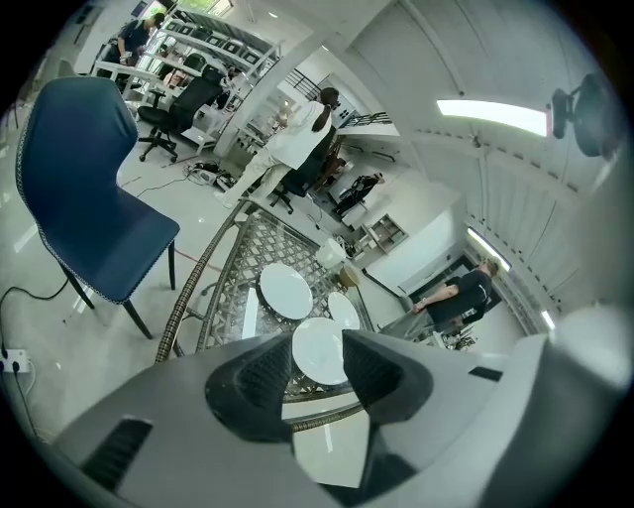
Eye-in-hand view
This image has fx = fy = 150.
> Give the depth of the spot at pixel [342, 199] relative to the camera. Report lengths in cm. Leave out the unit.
383.5
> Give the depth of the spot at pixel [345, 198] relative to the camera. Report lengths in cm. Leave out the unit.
377.0
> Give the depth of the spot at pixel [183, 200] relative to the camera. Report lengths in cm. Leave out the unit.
102.5
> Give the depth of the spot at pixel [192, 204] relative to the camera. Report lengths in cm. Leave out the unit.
108.1
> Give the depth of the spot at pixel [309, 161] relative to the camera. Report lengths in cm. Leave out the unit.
228.5
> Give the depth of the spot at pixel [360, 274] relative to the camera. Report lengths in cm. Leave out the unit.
314.3
